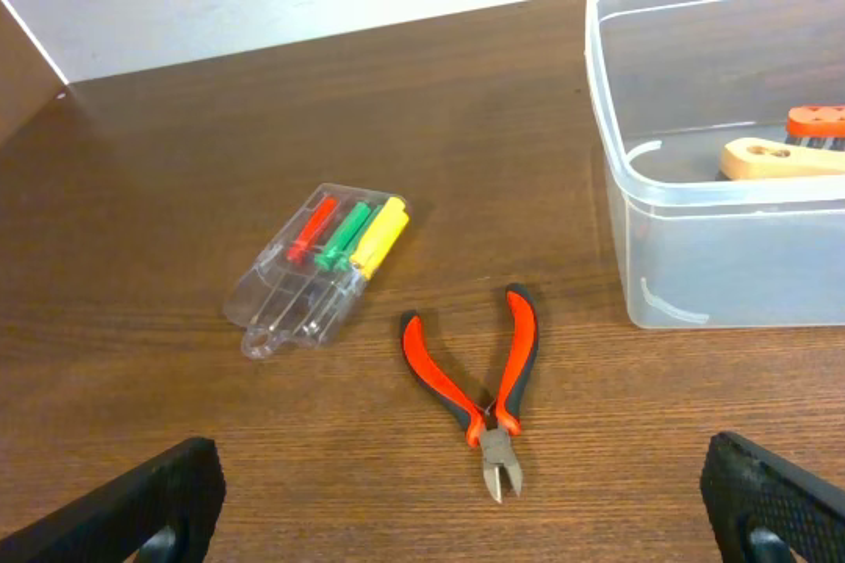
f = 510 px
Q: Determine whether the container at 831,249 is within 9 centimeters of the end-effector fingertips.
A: no
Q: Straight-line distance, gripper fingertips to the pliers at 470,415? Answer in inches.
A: 5.3
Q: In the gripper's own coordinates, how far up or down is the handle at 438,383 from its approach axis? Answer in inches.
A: down: 3.0
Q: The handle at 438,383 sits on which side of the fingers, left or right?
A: left
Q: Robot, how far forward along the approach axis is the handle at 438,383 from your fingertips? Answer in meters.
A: 0.123
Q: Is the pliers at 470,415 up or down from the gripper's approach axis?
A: down
